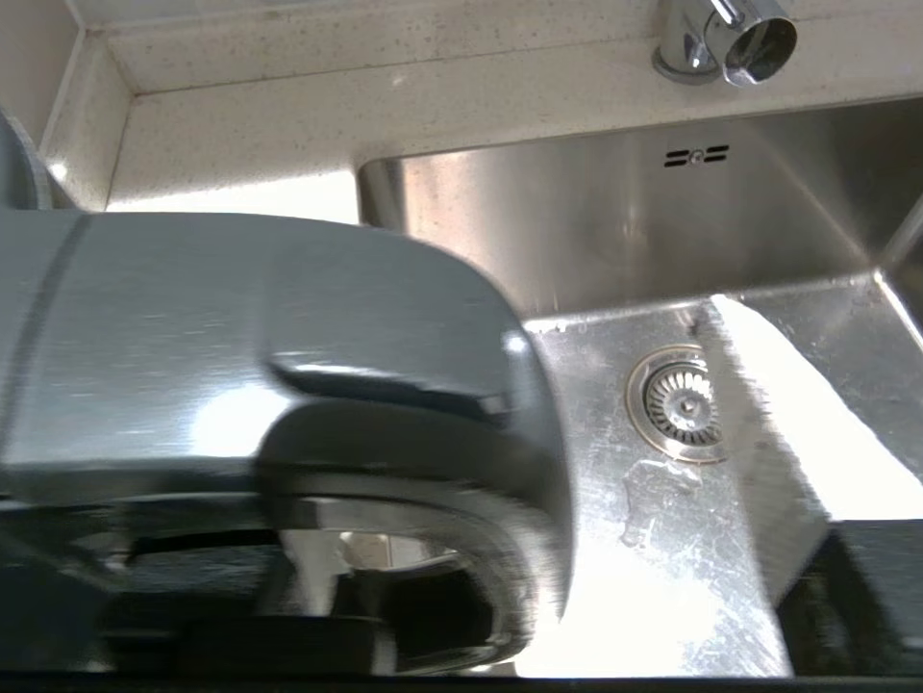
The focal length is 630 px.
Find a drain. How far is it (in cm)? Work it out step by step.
Location: (671, 407)
Endpoints: (660, 350), (682, 459)
Size in the image = sqrt((682 - 660)^2 + (459 - 350)^2) = 111 px
Physical size: about 10.4 cm
Depth = focal length * physical size / size in the image = 630 * 10.4 / 111 = 59.0 cm
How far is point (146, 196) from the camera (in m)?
0.400
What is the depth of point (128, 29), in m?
0.421
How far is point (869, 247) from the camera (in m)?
0.587
